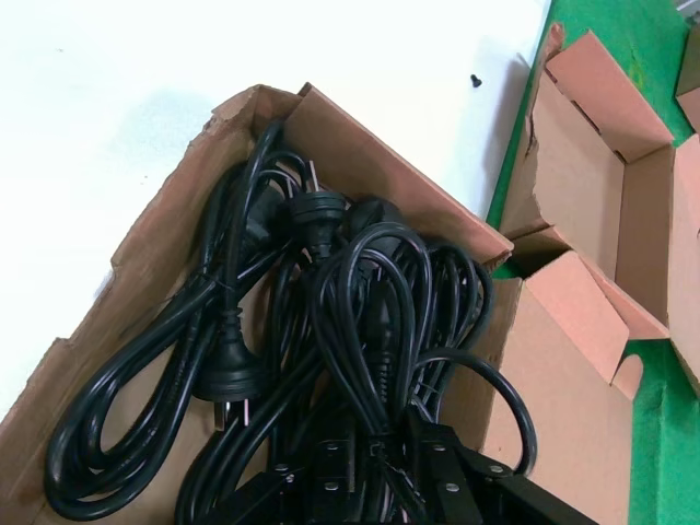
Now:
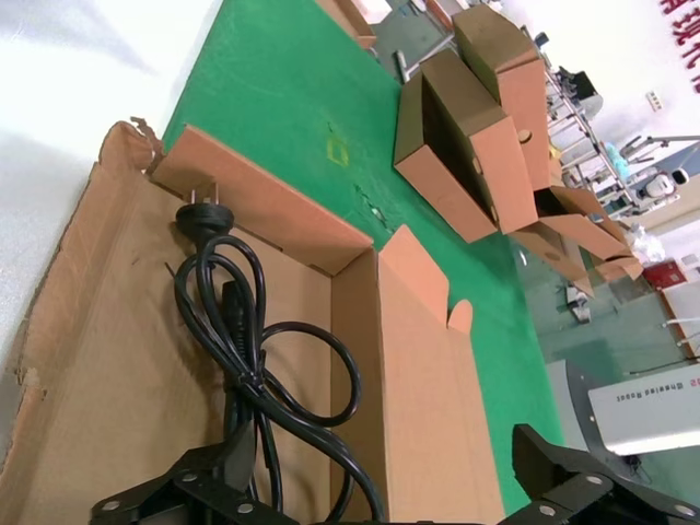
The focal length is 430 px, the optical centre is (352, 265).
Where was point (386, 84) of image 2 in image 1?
[678, 23]
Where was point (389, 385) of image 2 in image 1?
[674, 233]
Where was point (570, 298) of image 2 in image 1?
out of view
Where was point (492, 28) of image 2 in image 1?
out of view
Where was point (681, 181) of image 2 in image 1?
out of view
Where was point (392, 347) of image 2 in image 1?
[676, 213]
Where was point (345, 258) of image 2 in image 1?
[645, 150]
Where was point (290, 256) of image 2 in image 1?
[604, 140]
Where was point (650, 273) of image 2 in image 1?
out of view
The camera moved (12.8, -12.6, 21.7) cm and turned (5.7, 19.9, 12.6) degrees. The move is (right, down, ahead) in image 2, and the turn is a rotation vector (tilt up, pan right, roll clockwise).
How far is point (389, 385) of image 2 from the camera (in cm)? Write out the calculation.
In image 1: (674, 233)
Lens distortion: small
With the camera's turn undone = (674, 233) rotated by (-5.7, -19.9, -12.6) degrees = (475, 234)
Shift in y = 234 − 385 = -151 px
Pixels from centre = 234 − 265 = -31 px
Depth = (focal length × move down − pixels from centre × move ahead) / shift = (430 × (-12.6) − (-31) × 21.7) / (-151) = (-5418 − (-672.7)) / (-151) = -4745.3 / (-151) = 31.4 cm
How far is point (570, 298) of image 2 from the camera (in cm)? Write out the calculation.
In image 1: out of view, so can't triangulate
Estimated depth ≈ 362.6 cm
